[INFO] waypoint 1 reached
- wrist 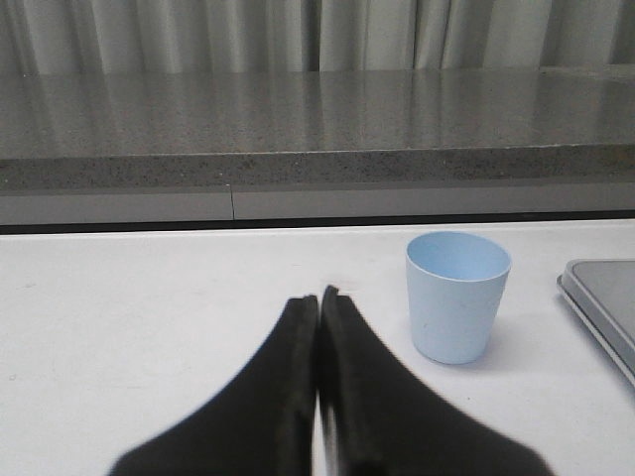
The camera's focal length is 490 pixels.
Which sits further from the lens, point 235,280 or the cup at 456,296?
Point 235,280.
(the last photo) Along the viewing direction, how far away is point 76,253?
542 mm.
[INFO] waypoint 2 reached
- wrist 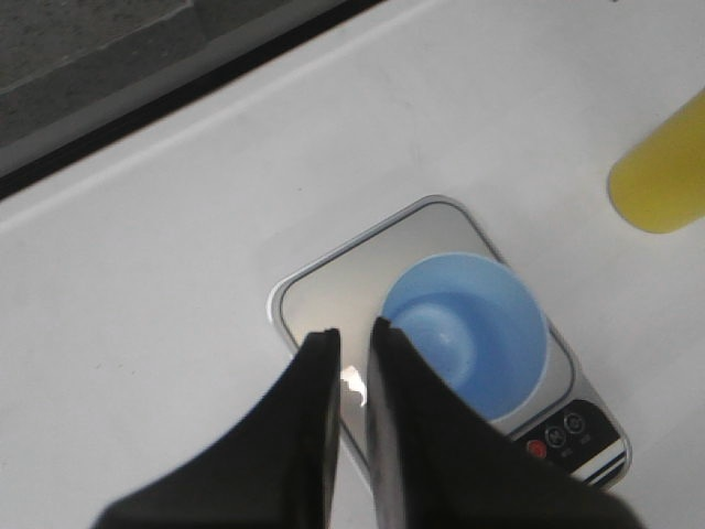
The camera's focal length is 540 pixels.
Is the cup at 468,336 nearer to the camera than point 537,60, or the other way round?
The cup at 468,336.
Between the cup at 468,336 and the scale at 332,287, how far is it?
84 mm.
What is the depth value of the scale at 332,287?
322 mm.
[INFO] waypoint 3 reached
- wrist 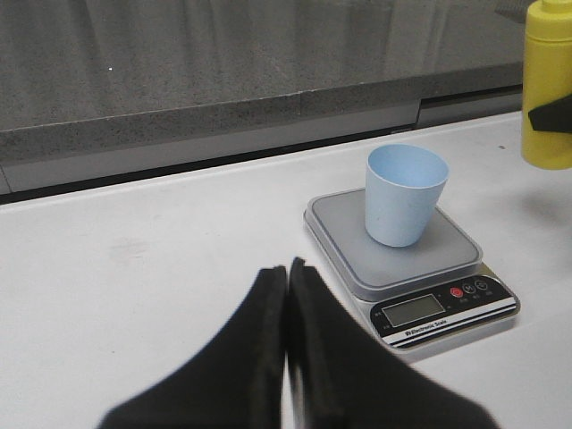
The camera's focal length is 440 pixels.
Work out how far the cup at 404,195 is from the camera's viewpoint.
388 mm.
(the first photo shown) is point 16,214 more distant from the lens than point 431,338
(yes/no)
Yes.
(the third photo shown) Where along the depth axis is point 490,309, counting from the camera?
402 mm.
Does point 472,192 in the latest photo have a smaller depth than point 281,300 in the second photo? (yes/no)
No.
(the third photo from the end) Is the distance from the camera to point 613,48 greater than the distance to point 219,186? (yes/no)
Yes.
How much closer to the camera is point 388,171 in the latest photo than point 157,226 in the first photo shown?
154 mm.
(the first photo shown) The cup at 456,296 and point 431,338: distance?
51 mm.
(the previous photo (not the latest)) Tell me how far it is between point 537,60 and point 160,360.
347 mm.
